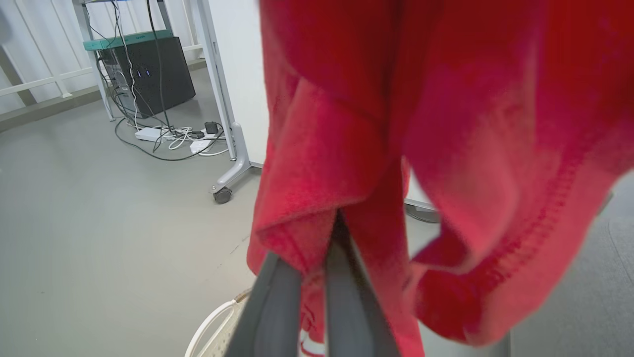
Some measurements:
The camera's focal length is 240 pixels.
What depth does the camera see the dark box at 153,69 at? 1566 mm
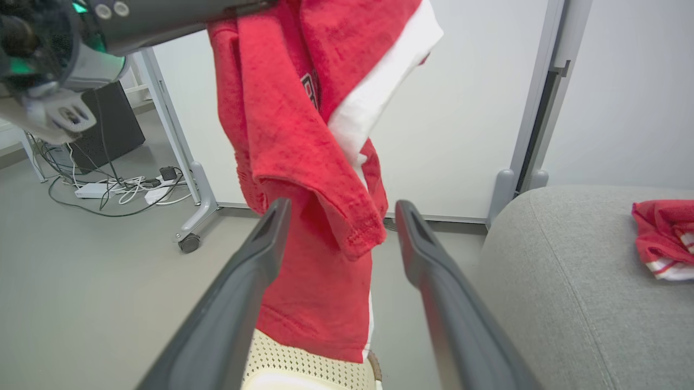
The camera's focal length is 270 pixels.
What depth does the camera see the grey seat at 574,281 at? 271 mm
